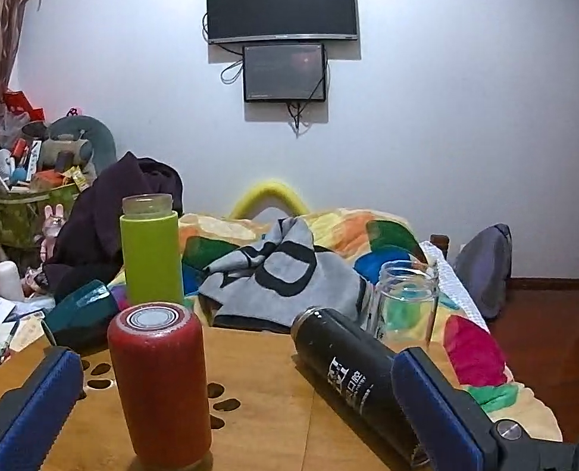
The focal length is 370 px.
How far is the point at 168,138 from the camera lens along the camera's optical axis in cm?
188.2

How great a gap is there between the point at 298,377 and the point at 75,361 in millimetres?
306

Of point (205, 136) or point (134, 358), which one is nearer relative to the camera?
point (134, 358)

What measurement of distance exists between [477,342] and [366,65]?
151.7cm

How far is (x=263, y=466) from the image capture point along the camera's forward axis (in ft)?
0.80

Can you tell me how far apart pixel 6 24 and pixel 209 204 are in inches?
71.43

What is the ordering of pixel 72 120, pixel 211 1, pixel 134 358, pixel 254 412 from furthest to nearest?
pixel 72 120, pixel 211 1, pixel 254 412, pixel 134 358

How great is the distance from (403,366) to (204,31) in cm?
198.6

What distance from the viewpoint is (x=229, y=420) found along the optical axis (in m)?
0.30

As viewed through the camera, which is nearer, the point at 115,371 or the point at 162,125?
the point at 115,371

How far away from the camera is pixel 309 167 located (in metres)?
1.88

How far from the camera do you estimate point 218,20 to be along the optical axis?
1.61 metres

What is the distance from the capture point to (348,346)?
32.3 cm

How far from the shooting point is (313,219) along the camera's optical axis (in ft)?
3.94

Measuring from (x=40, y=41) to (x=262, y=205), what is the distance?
1.81m

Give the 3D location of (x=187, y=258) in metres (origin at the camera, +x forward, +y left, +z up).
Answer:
(0.924, 0.263, -0.060)

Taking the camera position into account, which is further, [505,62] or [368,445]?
[505,62]

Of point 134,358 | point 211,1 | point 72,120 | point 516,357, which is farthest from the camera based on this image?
point 72,120

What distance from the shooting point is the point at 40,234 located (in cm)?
158.2

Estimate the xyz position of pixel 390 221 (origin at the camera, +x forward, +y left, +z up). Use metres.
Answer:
(1.067, -0.302, 0.041)

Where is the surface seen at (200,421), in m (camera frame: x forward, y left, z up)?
(0.219, 0.056, -0.125)

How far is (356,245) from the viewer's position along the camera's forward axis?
1013 millimetres

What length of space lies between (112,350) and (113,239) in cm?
90.4
